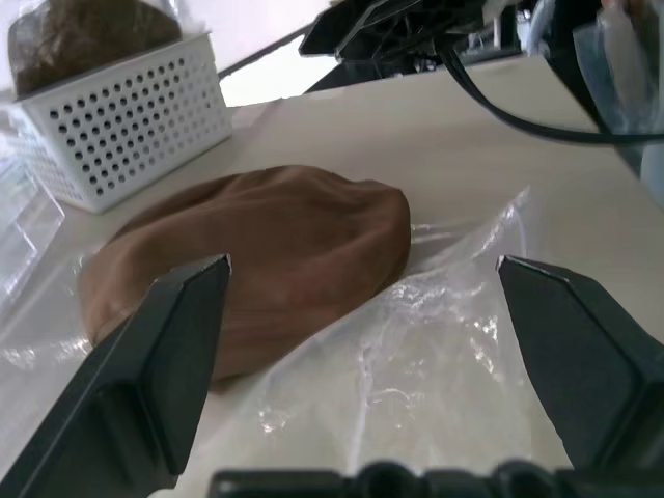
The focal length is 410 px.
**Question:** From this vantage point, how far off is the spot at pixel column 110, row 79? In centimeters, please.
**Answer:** 37.9

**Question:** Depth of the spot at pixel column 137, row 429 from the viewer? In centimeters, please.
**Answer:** 6.4

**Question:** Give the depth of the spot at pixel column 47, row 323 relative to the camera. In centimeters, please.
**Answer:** 26.0

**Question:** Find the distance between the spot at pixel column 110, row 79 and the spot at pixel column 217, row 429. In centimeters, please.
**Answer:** 34.9

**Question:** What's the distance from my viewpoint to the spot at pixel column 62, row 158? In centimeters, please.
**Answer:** 35.7

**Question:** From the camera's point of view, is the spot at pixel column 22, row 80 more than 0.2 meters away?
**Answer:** Yes.

